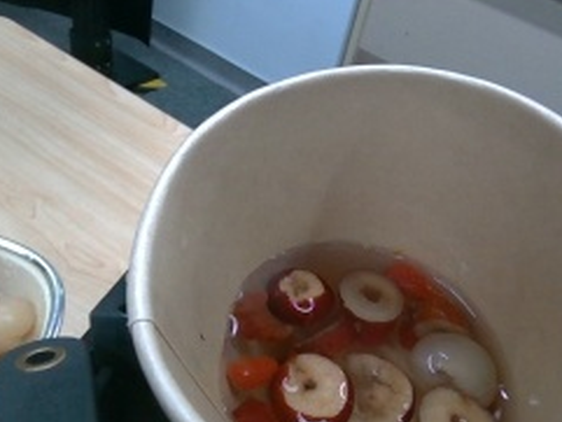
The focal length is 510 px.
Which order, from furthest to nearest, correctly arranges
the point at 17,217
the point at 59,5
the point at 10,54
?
the point at 59,5 → the point at 10,54 → the point at 17,217

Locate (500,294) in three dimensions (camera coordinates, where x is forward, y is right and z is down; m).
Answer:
(0.107, 0.048, 0.019)

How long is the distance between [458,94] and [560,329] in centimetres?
4.7

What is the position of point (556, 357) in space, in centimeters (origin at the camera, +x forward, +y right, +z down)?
(8.5, 4.9, 2.6)

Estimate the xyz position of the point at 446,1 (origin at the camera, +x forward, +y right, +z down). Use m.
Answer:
(1.302, 0.436, -0.551)

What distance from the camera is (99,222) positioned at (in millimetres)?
419

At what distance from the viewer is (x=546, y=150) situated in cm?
8.5

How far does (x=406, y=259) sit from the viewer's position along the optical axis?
0.432 ft

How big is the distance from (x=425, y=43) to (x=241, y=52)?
0.658 meters

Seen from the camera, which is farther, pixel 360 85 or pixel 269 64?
pixel 269 64

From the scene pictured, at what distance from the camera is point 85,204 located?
0.431 metres

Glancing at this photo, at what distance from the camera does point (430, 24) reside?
135.6 centimetres

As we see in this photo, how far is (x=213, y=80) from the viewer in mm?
1839

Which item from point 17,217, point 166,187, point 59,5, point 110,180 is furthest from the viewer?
point 59,5

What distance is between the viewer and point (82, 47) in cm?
165.9

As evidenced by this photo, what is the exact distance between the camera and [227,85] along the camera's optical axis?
182.5 centimetres

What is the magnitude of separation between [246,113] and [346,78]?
20 mm

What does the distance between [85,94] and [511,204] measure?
528 millimetres

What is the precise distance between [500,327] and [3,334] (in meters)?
0.185

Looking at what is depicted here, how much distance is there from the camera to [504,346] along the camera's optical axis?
0.105 m

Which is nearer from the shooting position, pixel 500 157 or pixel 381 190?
pixel 500 157

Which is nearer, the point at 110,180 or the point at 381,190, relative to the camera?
the point at 381,190

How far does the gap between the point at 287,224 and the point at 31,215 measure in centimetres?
35.0
